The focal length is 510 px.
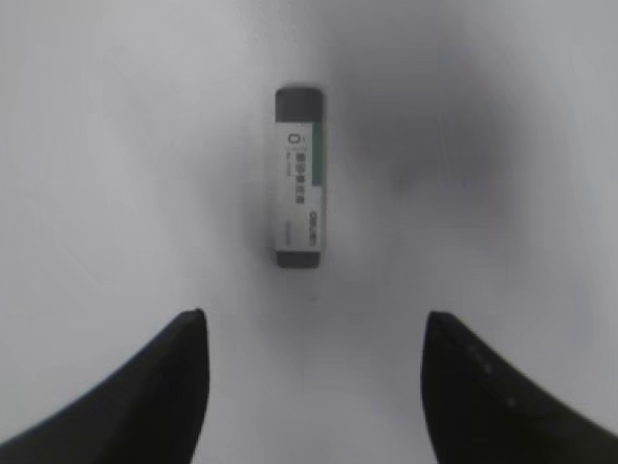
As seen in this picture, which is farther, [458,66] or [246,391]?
[246,391]

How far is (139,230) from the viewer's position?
0.604 feet

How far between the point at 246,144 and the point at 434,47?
69mm

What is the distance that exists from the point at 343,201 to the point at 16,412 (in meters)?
0.156

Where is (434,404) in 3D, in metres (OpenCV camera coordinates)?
(0.027, 0.037, 0.113)

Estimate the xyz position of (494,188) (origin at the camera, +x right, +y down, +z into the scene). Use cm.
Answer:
(6.5, -1.6, 18.2)

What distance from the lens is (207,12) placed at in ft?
0.522

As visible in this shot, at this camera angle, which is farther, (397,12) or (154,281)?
(154,281)

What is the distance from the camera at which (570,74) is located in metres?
0.169

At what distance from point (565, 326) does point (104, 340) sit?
0.581 feet

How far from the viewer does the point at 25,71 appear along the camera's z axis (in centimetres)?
16.4

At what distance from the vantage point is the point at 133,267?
189mm

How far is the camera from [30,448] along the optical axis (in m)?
0.068

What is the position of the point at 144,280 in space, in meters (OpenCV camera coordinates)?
(-0.061, 0.018, 0.191)

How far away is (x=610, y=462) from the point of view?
66 mm

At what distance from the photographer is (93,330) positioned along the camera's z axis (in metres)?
0.198

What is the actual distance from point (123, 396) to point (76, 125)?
0.117 m

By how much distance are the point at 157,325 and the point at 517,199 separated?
5.53 inches

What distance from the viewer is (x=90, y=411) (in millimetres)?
79

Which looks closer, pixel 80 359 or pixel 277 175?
pixel 277 175

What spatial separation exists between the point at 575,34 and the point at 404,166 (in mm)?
67
